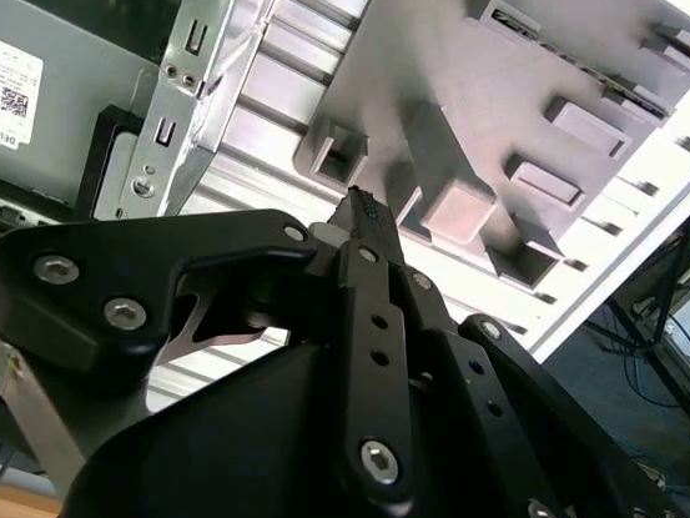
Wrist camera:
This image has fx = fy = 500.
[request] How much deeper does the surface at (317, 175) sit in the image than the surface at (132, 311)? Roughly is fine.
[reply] Approx. 0.25 meters
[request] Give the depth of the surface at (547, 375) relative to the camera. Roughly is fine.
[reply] Approx. 0.12 meters
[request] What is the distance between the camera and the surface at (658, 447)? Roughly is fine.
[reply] Approx. 1.82 meters
